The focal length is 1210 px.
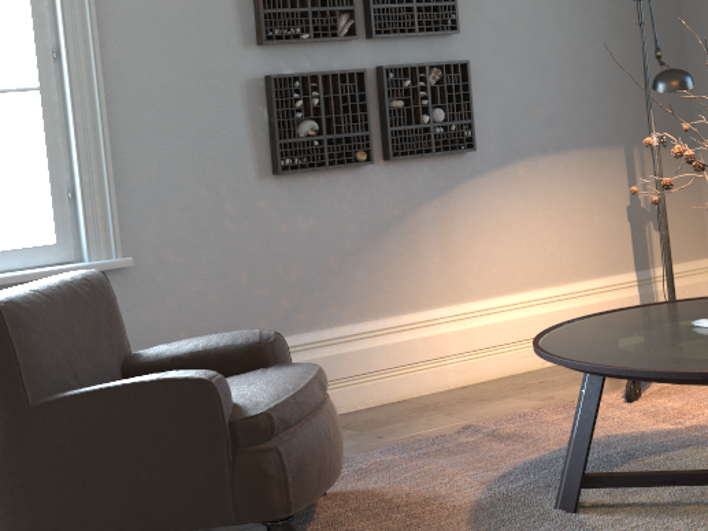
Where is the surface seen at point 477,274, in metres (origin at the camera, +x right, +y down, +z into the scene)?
(0.56, 0.04, 5.58)

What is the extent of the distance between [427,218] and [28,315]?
246 centimetres

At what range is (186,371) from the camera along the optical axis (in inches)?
127

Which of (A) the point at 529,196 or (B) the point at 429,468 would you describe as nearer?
(B) the point at 429,468

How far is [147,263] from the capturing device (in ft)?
15.6

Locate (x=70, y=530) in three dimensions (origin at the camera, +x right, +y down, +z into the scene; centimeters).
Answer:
(-75, 70, 327)

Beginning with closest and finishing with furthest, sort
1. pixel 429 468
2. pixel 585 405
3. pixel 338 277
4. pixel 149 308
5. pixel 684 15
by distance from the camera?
pixel 585 405 < pixel 429 468 < pixel 149 308 < pixel 338 277 < pixel 684 15

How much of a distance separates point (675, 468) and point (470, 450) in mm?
729

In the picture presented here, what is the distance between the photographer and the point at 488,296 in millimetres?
5617

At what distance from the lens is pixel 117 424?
3213mm

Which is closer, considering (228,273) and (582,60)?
(228,273)

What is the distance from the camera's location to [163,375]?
10.6ft

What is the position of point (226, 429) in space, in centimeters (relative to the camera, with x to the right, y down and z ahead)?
(-33, 42, 317)

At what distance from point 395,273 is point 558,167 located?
1046 millimetres

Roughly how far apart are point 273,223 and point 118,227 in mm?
694

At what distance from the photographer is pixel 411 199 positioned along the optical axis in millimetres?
5388

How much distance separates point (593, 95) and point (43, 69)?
2.73m

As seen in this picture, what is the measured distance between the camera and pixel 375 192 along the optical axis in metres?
5.29

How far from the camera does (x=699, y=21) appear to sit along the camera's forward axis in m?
6.14

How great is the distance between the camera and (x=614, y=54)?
5995 millimetres

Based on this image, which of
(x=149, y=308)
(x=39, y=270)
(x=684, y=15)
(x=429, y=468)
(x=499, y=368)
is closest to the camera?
(x=429, y=468)

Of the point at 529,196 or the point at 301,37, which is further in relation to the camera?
the point at 529,196

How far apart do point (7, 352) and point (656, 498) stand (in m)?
1.86
